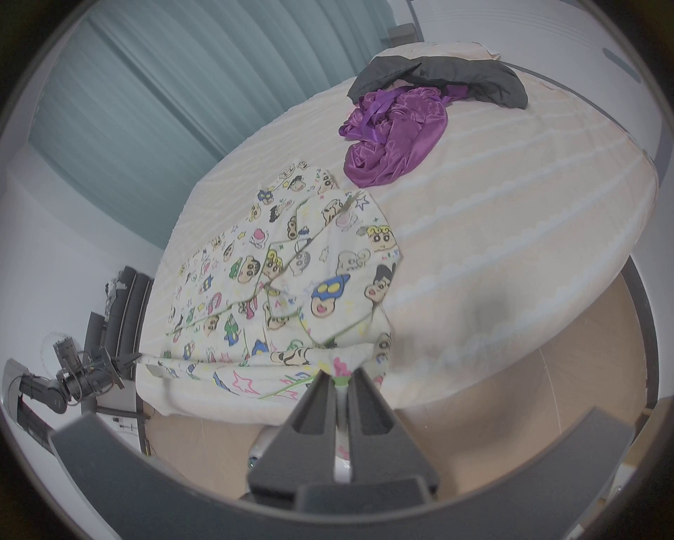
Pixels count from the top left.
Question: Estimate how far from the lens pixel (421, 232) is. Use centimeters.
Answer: 21 centimetres.

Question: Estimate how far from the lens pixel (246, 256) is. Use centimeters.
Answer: 33 centimetres.

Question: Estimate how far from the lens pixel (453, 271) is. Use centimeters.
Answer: 17 centimetres.

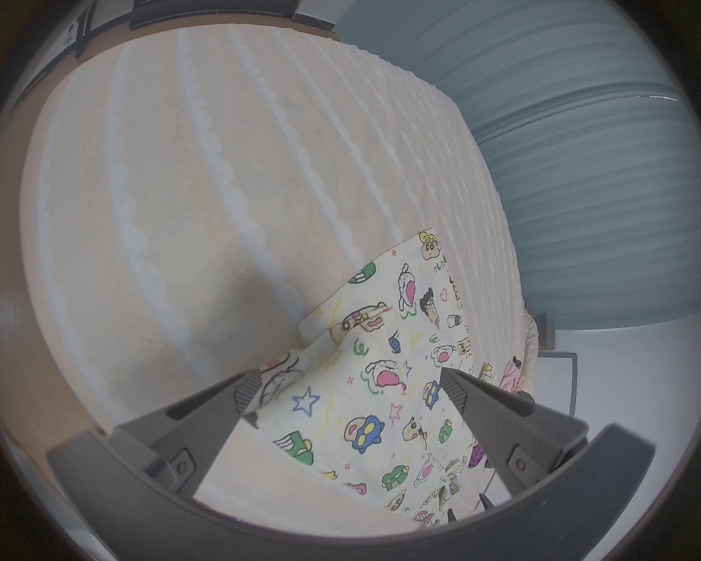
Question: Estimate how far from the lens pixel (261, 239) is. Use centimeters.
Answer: 13 centimetres.

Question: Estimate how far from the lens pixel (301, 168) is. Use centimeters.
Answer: 16 centimetres.

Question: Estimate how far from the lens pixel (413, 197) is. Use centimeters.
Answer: 26 centimetres.

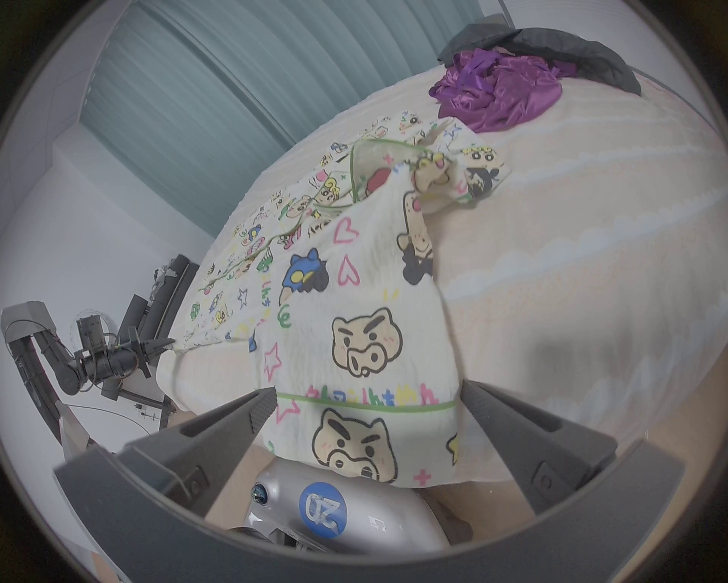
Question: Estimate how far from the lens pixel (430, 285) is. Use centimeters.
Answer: 11 centimetres.

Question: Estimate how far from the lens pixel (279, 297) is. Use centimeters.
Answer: 17 centimetres.

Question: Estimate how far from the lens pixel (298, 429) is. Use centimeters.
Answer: 11 centimetres.

